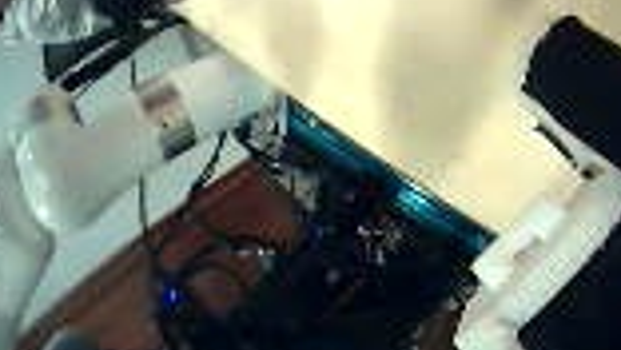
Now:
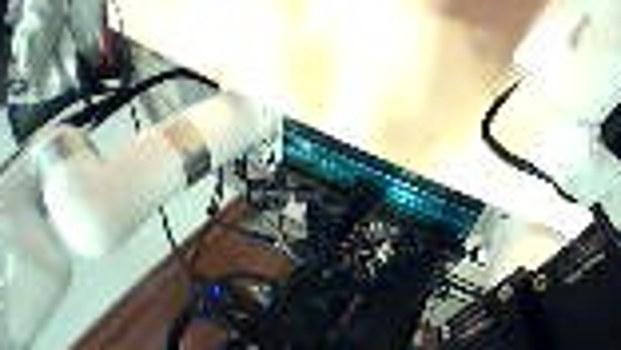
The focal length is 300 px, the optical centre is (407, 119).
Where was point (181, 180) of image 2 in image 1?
[157, 155]
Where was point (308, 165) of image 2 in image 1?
[314, 142]
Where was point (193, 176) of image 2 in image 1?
[171, 151]
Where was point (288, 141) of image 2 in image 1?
[293, 115]
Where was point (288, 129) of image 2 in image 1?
[292, 106]
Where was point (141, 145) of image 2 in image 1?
[123, 111]
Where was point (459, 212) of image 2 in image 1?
[477, 234]
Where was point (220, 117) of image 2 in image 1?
[211, 83]
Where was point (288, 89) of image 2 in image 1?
[282, 59]
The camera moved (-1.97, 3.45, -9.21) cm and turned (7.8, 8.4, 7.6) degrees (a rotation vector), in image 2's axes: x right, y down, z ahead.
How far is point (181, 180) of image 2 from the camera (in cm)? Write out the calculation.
Same point in image 1: (157, 155)
Lens distortion: too large to triangulate
Estimated depth ≈ 30.7 cm
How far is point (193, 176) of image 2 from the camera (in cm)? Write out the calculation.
Same point in image 1: (171, 151)
Lens distortion: too large to triangulate
Estimated depth ≈ 32.6 cm
